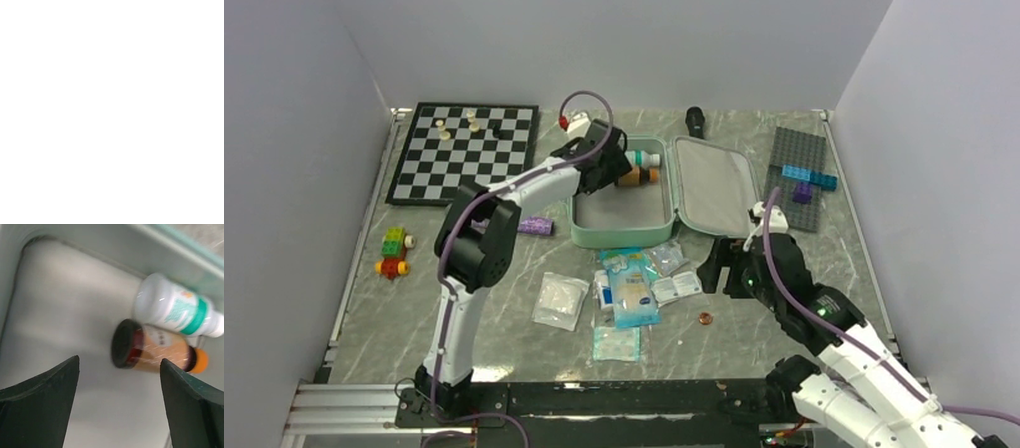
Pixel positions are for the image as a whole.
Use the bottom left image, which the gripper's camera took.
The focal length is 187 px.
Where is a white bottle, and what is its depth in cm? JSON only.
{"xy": [175, 309], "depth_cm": 15.7}
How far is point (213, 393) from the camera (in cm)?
8.0
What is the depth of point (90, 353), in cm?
18.2
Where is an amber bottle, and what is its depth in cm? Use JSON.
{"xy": [158, 354], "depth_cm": 15.9}
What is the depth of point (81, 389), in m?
0.186
